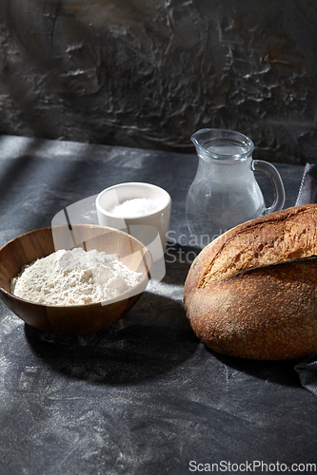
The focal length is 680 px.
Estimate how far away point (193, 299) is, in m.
0.762
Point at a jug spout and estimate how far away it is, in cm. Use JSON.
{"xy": [222, 143], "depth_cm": 86.3}
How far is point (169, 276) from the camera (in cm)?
87.8
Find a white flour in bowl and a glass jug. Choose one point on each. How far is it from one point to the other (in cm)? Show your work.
White flour in bowl: at (74, 278), depth ~ 75.6 cm
Glass jug: at (227, 184), depth ~ 85.1 cm
Gap in the image plane ~ 21.0 cm
Depth gap = 85.1 - 75.6 = 9.5 cm
Total distance = sqrt(gap in the image plane**2 + depth gap**2) = sqrt(21.0**2 + 9.5**2) = 23.0 cm
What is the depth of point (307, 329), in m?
0.705
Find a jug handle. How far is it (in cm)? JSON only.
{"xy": [275, 182], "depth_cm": 85.3}
